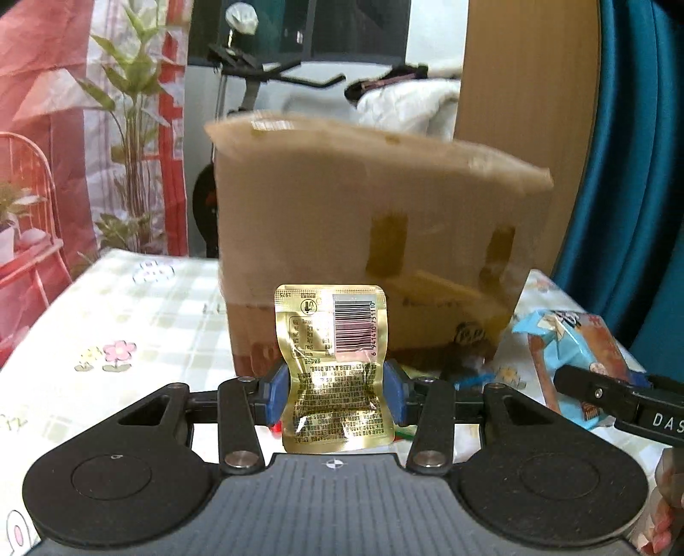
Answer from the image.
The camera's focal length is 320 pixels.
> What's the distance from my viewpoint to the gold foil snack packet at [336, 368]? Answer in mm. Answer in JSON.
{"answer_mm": 149}
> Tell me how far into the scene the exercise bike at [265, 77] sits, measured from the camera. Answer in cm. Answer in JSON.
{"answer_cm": 79.1}
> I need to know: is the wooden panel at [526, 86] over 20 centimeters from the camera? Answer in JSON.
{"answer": true}
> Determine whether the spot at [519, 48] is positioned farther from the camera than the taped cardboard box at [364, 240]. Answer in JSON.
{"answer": true}
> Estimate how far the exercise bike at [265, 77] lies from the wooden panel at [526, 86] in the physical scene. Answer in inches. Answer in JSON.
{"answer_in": 28.3}
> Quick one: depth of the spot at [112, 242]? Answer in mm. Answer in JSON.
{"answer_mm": 789}
